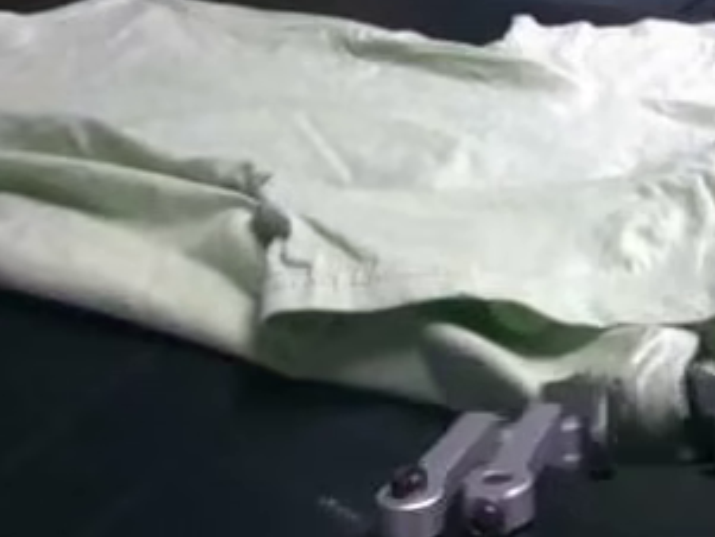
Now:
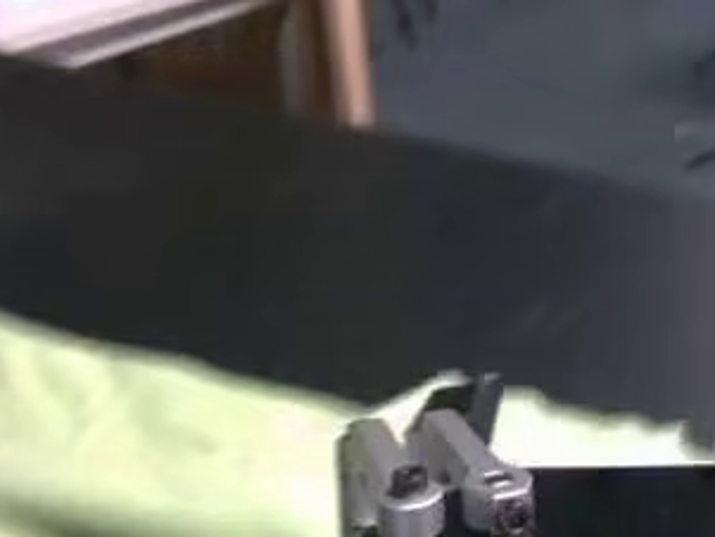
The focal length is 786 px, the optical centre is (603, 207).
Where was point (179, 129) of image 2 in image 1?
out of view
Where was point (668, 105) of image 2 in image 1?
hidden
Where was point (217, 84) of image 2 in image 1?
hidden
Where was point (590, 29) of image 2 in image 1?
out of view
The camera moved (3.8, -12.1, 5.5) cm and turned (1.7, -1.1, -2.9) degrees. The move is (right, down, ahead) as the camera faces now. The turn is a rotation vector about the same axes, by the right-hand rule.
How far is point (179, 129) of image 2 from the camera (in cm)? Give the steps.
Match in image 1: out of view, so can't triangulate
Estimated depth ≈ 61.7 cm
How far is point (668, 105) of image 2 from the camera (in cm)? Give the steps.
Match in image 1: hidden, so can't triangulate
Estimated depth ≈ 299.1 cm
